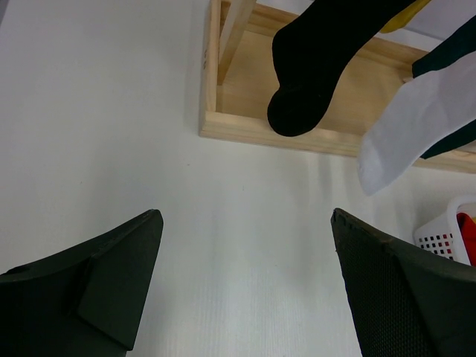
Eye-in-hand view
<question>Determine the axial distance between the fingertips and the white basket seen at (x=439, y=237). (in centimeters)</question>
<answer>13.3</answer>
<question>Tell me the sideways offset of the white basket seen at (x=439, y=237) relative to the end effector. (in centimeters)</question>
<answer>29.5 to the right</answer>
